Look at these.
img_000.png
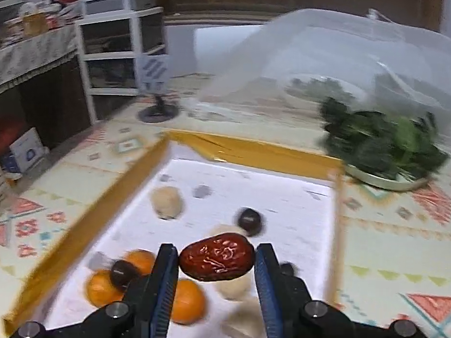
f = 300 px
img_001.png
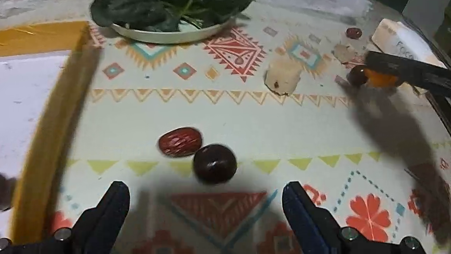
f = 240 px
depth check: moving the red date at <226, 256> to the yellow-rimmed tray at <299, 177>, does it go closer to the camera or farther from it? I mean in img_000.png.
farther
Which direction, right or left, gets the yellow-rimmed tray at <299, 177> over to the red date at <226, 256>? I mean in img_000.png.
left
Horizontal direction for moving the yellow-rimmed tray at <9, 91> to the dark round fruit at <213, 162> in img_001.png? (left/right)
right
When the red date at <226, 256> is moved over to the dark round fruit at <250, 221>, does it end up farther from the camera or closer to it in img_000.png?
farther
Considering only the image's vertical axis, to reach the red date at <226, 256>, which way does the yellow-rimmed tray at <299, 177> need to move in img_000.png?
down
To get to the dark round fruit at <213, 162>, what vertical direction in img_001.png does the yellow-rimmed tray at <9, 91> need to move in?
down
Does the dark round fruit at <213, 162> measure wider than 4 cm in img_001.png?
no
